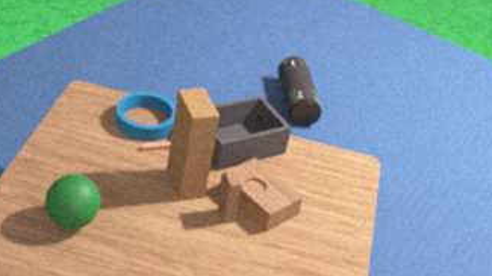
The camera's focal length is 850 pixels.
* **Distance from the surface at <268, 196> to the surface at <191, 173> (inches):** 4
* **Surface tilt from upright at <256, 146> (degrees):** 0
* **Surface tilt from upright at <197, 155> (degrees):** 0
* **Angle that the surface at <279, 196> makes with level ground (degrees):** 0
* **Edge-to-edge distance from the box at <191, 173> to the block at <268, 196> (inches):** 1
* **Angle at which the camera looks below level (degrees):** 37
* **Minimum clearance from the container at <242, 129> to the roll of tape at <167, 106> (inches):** 1
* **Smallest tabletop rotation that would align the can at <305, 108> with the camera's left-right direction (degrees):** 84
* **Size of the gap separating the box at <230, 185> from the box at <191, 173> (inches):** 1
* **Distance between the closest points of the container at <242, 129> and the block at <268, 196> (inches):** 1
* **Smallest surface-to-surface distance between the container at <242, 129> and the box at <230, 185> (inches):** 3
